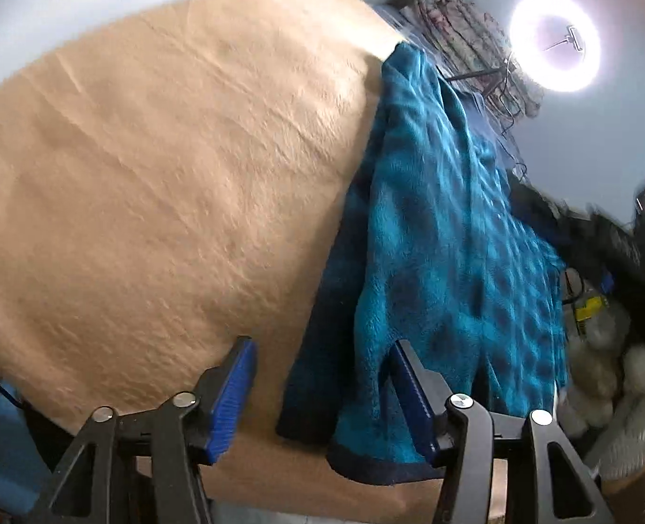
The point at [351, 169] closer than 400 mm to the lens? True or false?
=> True.
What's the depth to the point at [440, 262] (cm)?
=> 17.2 cm.
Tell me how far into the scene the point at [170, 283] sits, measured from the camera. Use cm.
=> 11.2 cm.
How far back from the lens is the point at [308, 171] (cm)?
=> 17.9 cm.
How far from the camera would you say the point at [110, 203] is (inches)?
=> 4.1 in.
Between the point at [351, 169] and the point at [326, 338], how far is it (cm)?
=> 12.4 cm.
